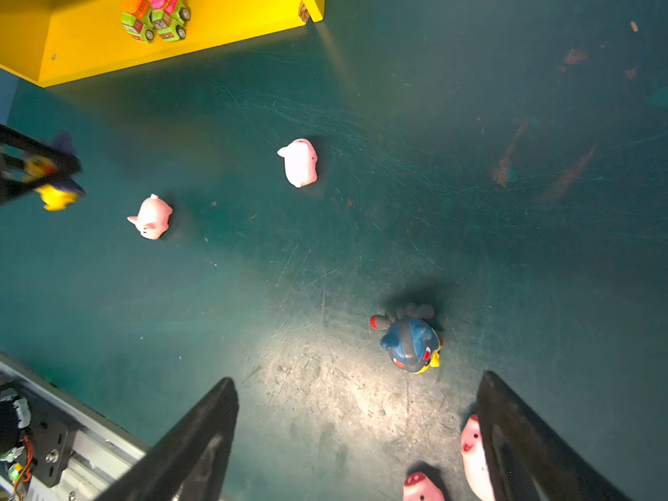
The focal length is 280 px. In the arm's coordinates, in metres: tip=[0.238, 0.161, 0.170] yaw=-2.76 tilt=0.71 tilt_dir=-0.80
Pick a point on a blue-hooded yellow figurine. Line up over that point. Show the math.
Blue-hooded yellow figurine: pixel (411, 343)
Going straight down, the gripper lands at: (393, 337)
Offset right in the picture ≈ 0.012 m
Offset up in the picture ≈ -0.003 m
Picture right, in the arm's axes = (cos(yaw), sin(yaw)) = (cos(-2.76), sin(-2.76)) = (-0.928, -0.372)
Picture up, in the arm's axes = (-sin(yaw), cos(yaw)) = (0.372, -0.928)
Move = offset right × picture right + offset up × picture up = 0.012 × (-0.928, -0.372) + (-0.003) × (0.372, -0.928) = (-0.012, -0.002) m
New position = tip + move = (0.238, 0.161) + (-0.012, -0.002) = (0.226, 0.159) m
Distance to move = √((-0.012)² + (-0.002)²) = 0.012 m
Lined up before moving (within 0.02 m)? 0.012 < 0.02, so yes
